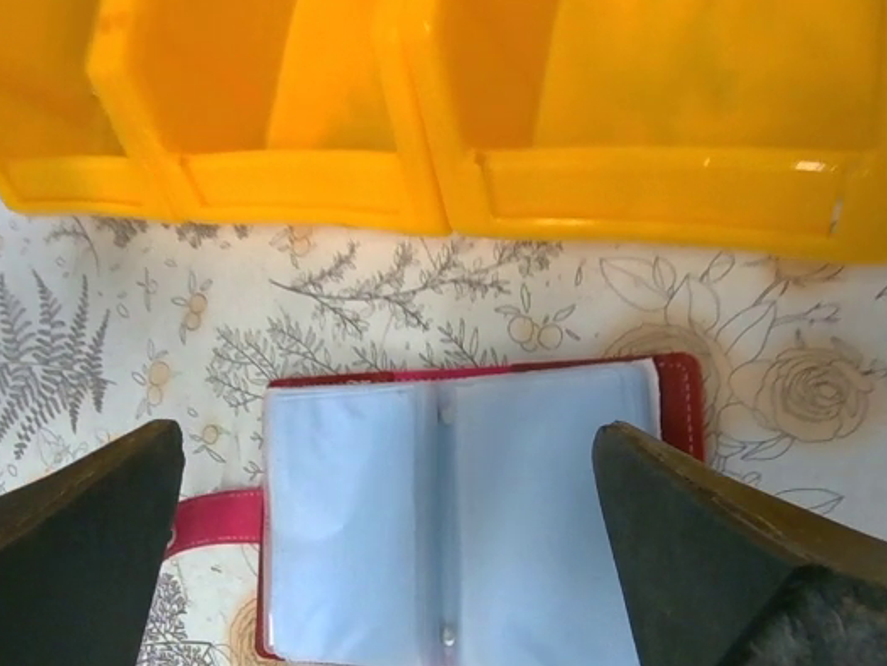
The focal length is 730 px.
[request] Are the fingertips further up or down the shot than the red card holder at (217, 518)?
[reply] up
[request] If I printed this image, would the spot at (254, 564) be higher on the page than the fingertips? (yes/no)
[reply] no
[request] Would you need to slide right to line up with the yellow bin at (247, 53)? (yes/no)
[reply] no
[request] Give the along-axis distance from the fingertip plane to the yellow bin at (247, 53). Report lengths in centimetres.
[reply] 20.1 centimetres
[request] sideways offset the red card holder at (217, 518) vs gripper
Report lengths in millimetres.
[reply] left by 69 millimetres
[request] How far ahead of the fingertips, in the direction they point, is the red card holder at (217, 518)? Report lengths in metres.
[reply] 0.054 metres
